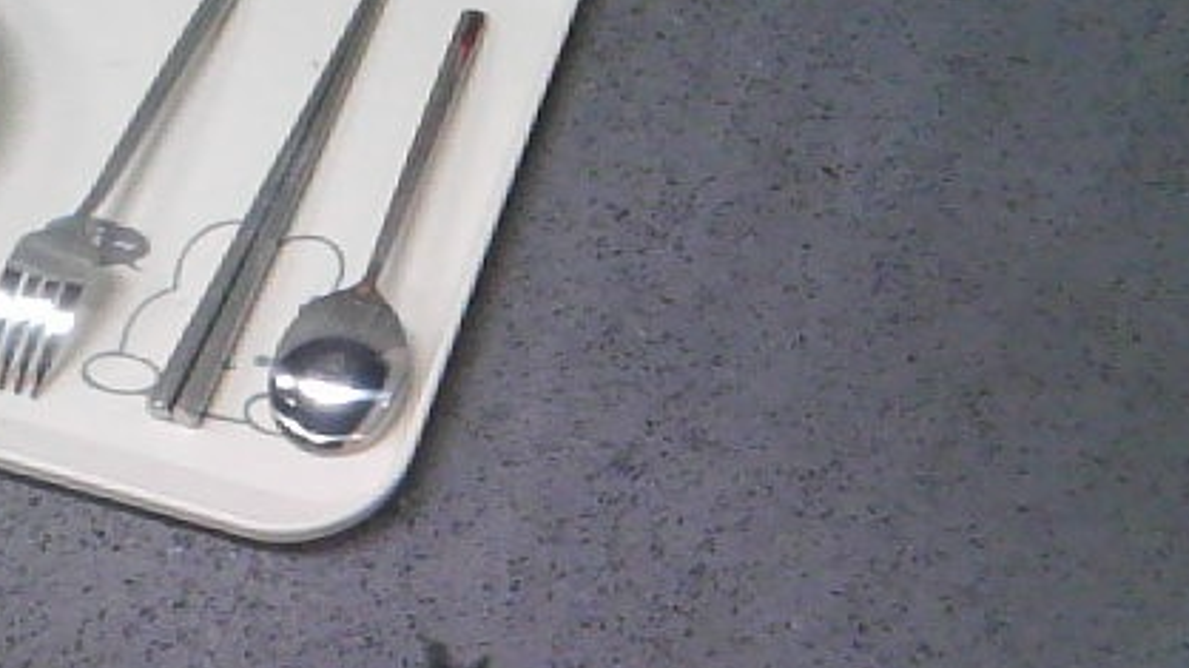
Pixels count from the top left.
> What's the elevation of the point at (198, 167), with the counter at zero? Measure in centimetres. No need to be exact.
0
